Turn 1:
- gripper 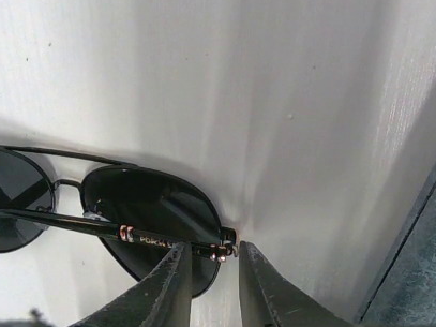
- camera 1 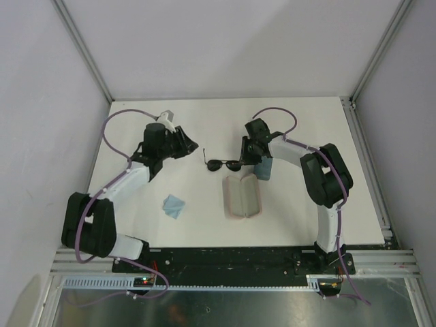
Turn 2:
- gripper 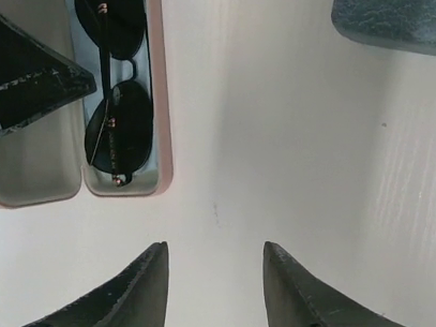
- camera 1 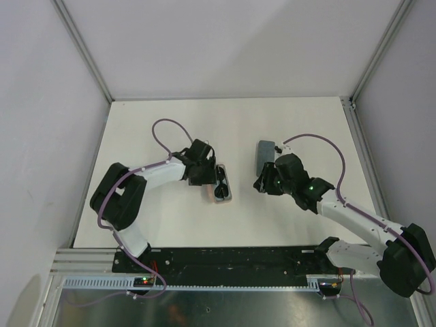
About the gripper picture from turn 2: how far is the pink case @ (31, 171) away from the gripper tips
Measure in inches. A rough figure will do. 7 in
